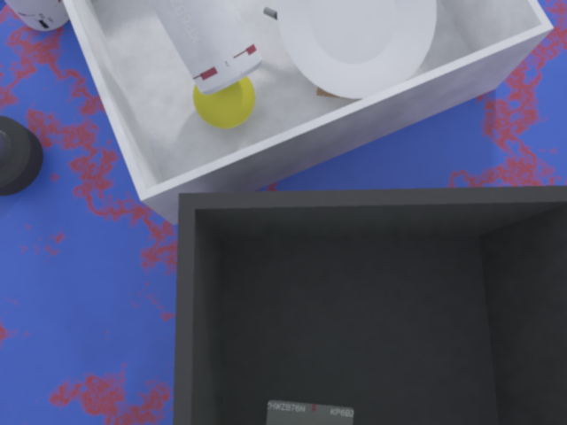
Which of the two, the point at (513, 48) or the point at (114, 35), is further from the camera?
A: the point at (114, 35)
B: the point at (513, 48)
A: the point at (114, 35)
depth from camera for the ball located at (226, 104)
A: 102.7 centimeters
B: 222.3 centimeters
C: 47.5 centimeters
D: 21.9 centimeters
C: 47.5 centimeters
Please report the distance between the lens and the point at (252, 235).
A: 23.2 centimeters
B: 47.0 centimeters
B: 47.0 centimeters
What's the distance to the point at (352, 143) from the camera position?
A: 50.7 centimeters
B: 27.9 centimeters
A: 50.7 centimeters
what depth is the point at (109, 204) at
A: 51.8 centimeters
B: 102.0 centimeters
A: 51.8 centimeters
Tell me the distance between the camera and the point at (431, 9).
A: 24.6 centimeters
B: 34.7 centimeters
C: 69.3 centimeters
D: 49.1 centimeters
D: 49.1 centimeters
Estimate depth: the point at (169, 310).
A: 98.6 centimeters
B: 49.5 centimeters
B: 49.5 centimeters
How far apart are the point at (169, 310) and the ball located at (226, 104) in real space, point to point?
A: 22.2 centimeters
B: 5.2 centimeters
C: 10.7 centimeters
A: 22.2 centimeters
